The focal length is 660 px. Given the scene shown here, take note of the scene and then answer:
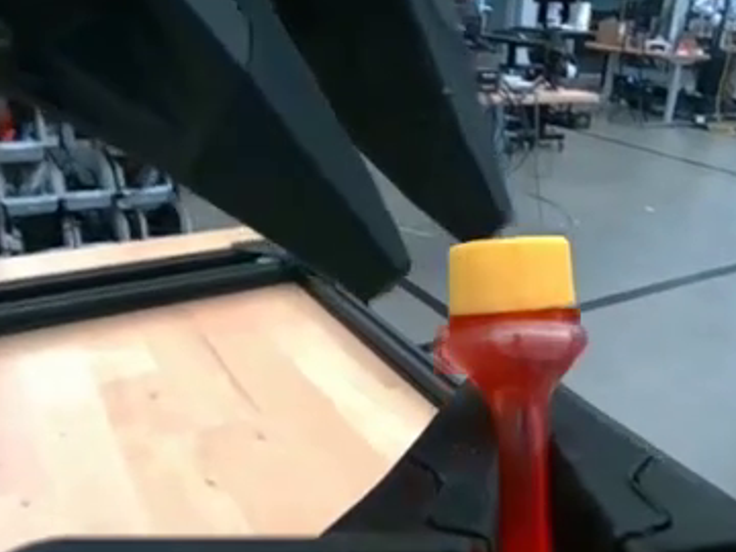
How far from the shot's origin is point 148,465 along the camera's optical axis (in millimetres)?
426

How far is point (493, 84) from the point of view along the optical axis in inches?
107.31

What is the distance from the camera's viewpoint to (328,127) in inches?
3.86

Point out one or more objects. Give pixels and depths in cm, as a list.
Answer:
- red squeeze bottle (510,375): 8.8 cm

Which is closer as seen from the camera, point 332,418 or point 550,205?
point 332,418

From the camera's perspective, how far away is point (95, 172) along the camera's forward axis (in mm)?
2119

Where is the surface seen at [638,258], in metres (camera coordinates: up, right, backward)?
(0.085, 1.329, -3.114)

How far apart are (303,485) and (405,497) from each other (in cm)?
36.3

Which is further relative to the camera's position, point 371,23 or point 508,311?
point 371,23

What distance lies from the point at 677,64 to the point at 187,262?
6.261 meters

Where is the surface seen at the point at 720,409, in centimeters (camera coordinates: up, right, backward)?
(-41.9, 110.4, -195.0)

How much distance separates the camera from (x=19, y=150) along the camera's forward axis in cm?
195.6

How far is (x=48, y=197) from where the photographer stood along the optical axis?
2.003 m

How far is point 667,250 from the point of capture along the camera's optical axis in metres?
3.241

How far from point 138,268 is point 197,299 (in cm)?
6.8

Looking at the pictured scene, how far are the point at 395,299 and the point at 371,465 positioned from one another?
2.223 m

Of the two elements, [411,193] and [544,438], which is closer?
[544,438]

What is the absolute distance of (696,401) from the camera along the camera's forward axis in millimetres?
1985
